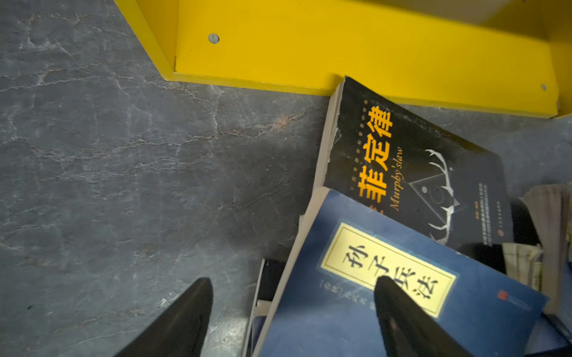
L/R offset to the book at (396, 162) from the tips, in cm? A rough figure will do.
Right 10 centimeters.
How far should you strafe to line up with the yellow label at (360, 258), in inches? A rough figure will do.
Right 2 inches.
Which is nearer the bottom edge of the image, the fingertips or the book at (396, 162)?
The fingertips.
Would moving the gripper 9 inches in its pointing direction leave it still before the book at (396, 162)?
No.
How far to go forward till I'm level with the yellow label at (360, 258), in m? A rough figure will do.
0.03 meters.
